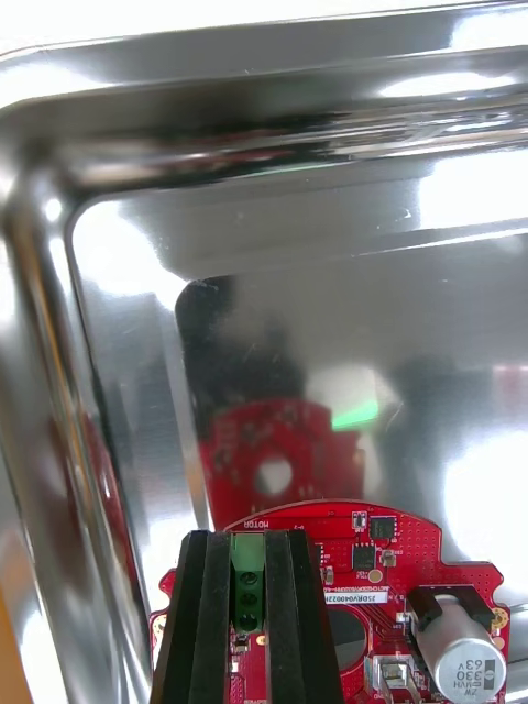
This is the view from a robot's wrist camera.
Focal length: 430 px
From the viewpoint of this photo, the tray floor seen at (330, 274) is 6 inches away.
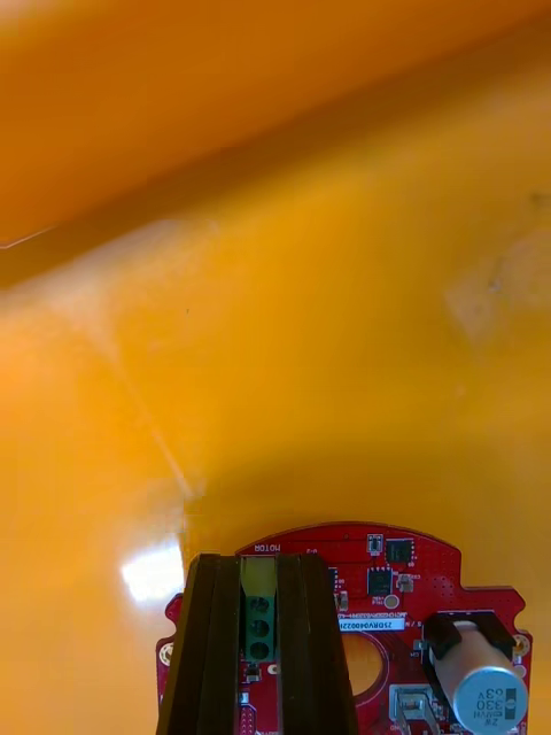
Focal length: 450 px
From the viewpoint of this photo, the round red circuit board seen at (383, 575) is 5 inches away.
